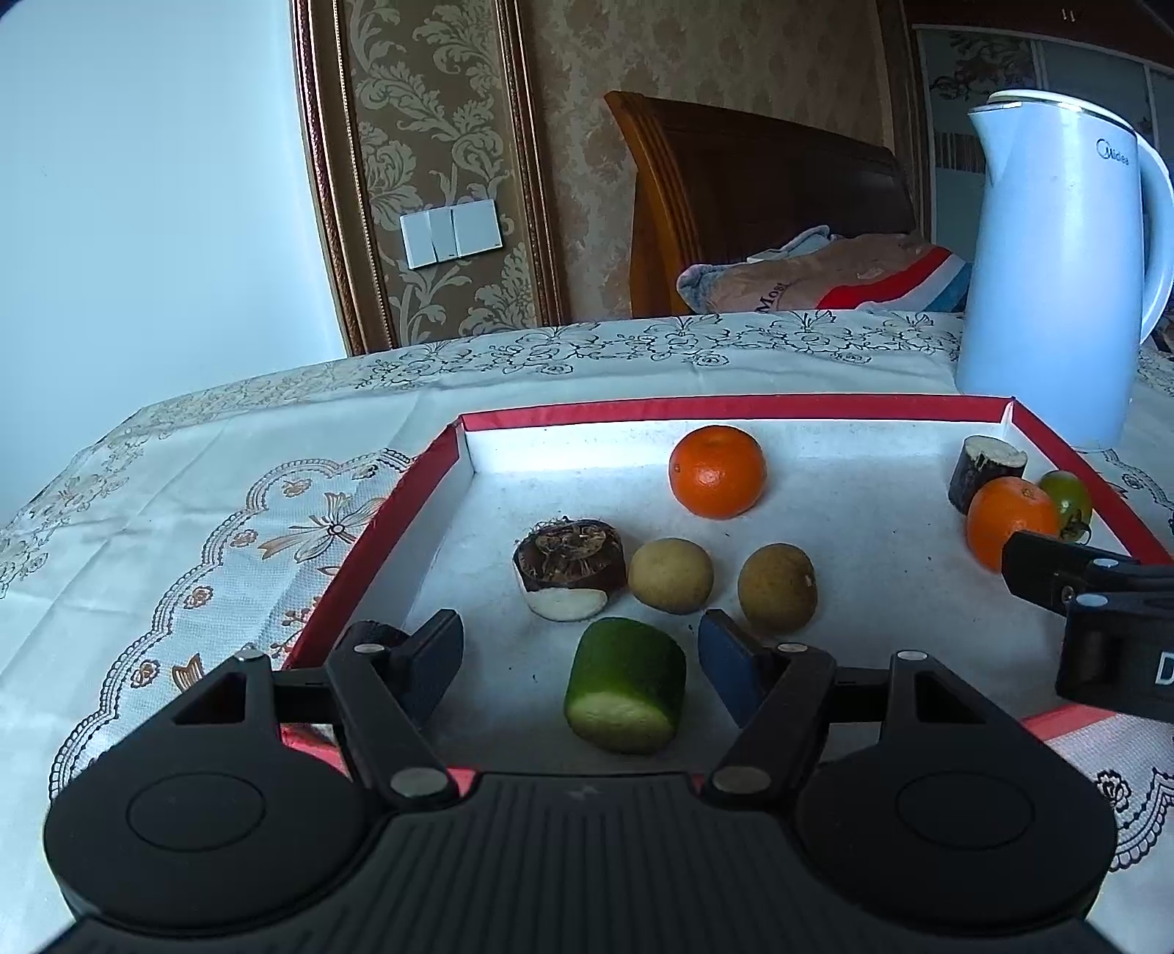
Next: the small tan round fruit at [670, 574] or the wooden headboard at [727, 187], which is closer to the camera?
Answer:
The small tan round fruit
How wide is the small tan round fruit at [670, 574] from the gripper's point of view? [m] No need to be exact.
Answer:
About 0.03 meters
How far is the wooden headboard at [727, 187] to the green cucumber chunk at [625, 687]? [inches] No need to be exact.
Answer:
About 51 inches
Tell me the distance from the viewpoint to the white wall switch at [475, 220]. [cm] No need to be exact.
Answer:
About 84 centimeters
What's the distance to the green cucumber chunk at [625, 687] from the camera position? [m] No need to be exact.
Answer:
About 0.13 meters
